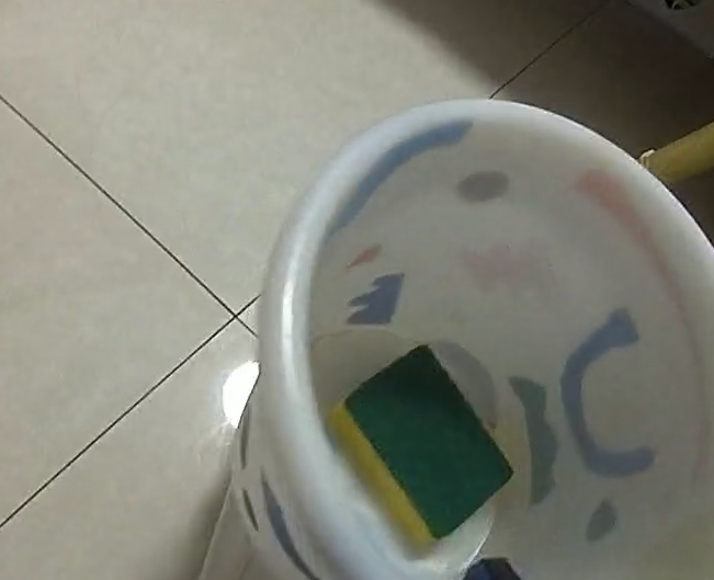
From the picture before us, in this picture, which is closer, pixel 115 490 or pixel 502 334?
pixel 502 334

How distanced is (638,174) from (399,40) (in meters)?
0.498

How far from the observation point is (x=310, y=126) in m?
0.600

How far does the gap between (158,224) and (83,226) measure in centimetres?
6.0

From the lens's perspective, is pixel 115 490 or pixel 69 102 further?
pixel 69 102

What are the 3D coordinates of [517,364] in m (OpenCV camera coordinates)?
(0.083, 0.036, 0.341)

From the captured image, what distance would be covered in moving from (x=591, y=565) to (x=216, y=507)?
0.274 meters

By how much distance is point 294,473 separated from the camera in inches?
6.06

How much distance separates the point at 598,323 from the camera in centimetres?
29.0

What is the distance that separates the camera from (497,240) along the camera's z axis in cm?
28.9

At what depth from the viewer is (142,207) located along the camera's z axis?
52.2 cm

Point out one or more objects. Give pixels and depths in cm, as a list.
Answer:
- sponge (419,442): 33.1 cm
- trash bin (512,382): 34.7 cm

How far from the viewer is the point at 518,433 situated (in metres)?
0.345

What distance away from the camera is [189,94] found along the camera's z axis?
0.585 meters

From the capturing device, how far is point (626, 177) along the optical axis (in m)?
0.240

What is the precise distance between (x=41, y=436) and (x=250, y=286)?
0.194 meters

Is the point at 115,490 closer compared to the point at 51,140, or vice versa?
the point at 115,490

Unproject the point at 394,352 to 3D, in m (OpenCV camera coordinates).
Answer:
(0.021, 0.034, 0.372)
